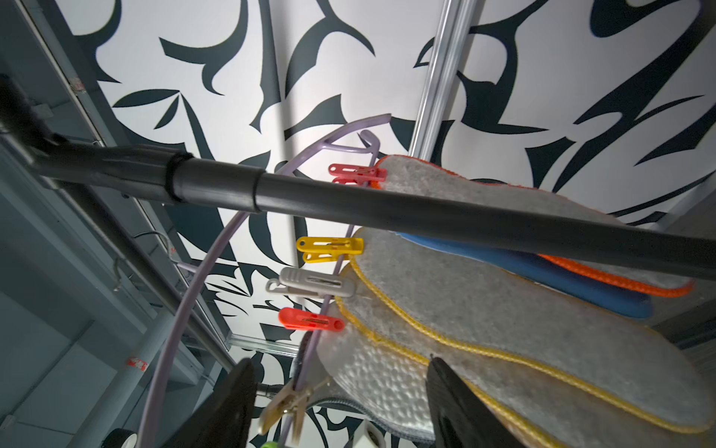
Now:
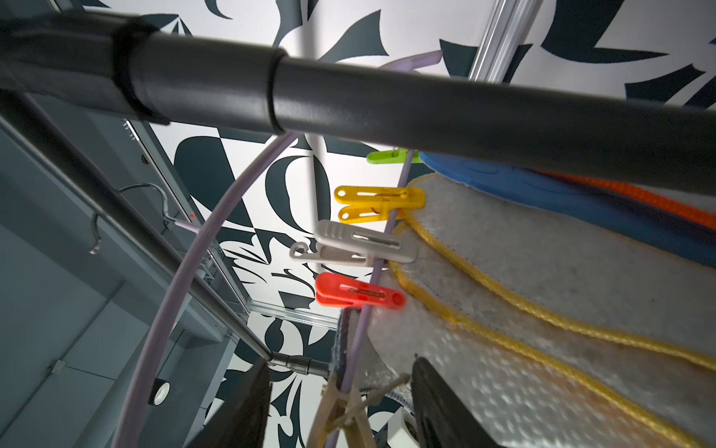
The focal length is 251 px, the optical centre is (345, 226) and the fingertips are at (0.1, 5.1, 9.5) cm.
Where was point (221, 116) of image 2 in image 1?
[224, 204]
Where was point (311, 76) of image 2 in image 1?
[278, 184]
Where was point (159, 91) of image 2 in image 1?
[189, 192]
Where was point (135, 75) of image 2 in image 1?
[176, 183]
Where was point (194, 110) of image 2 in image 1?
[209, 201]
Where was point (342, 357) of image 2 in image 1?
[298, 366]
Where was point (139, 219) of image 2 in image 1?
[148, 261]
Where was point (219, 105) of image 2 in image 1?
[224, 200]
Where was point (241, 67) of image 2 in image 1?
[237, 179]
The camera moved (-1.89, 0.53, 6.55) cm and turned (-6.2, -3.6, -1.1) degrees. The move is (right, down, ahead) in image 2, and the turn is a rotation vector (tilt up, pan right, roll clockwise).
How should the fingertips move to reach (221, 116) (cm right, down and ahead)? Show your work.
Match in image 1: (224, 204)
Lens distortion: small
Corrected for the turn = (224, 204) rotated by (6.2, 3.6, 1.1) degrees = (242, 175)
Disparity in y = 175 - 116 = 59 px
Pixels from centre = 175 - 226 = -51 px
Depth = (focal length * move down - pixels from centre * move ahead) / disparity = (251 * 0.53 - (-51) * 6.55) / 59 = (133.03 - (-334.05)) / 59 = 467.08 / 59 = 7.9 cm
Right of the camera: about -3.9 cm
Down from the camera: about -3.2 cm
Offset = (right, down, depth) - fingertips = (-3.9, -3.2, 7.9) - (0.1, 5.1, 9.5) = (-4.0, -8.3, -1.6) cm
Between the fingers? no
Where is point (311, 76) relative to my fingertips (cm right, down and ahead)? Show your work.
Match in image 1: (278, 184)
Lens distortion: small
Corrected for the turn = (278, 184) rotated by (6.2, 3.6, 1.1) degrees = (294, 155)
Disparity in y = 155 - 76 = 79 px
Pixels from centre = 155 - 226 = -71 px
Depth = (focal length * move down - pixels from centre * move ahead) / disparity = (251 * 0.53 - (-71) * 6.55) / 79 = (133.03 - (-465.05)) / 79 = 598.08 / 79 = 7.6 cm
Right of the camera: about -1.0 cm
Down from the camera: about -4.2 cm
Offset = (right, down, depth) - fingertips = (-1.0, -4.2, 7.6) - (0.1, 5.1, 9.5) = (-1.1, -9.3, -1.9) cm
Between the fingers? no
